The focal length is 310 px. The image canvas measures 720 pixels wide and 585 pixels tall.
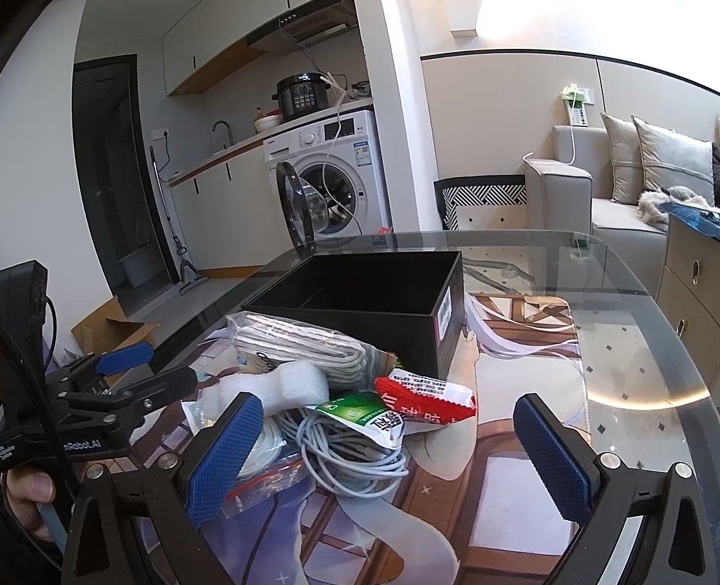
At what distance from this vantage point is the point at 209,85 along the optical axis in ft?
6.297

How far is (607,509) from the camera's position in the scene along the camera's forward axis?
0.036 m

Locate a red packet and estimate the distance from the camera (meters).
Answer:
[424, 397], 0.154 meters

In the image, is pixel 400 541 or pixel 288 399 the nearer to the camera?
pixel 400 541

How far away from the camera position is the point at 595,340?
22.1 centimetres

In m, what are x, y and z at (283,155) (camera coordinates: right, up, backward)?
(-0.389, 0.681, -1.380)

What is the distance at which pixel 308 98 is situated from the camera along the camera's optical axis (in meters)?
1.318

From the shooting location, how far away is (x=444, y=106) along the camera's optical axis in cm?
145.8

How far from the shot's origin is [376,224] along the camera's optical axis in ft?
4.473

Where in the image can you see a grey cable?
(345, 457)

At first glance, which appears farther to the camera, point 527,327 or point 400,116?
point 400,116

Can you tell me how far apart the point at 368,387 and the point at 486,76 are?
179.4cm

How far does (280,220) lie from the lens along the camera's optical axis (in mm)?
1712

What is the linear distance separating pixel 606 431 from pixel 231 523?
25.9cm

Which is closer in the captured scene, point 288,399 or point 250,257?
point 288,399

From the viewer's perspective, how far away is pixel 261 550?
124 millimetres

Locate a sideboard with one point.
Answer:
[707, 286]

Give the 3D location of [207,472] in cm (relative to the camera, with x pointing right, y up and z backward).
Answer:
(-4.3, -4.8, -6.5)

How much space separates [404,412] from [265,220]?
5.840 feet

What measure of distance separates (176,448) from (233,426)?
199 millimetres

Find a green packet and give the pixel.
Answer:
(362,415)
